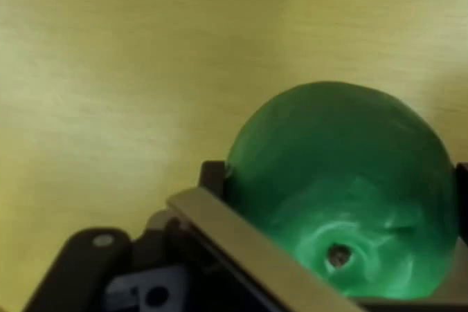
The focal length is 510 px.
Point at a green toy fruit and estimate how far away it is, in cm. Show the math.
Location: (334, 153)
Opposite edges: (259, 108), (450, 263)
Apparent span = √((450 − 259)² + (263 − 108)²) = 246 px
Real span ≈ 6.9 cm
Depth = focal length × real span / apparent span = 510 × 6.9 / 246 = 14.3 cm
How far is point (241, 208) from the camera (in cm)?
14.0
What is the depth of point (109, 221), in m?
0.369
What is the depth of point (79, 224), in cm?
37.4
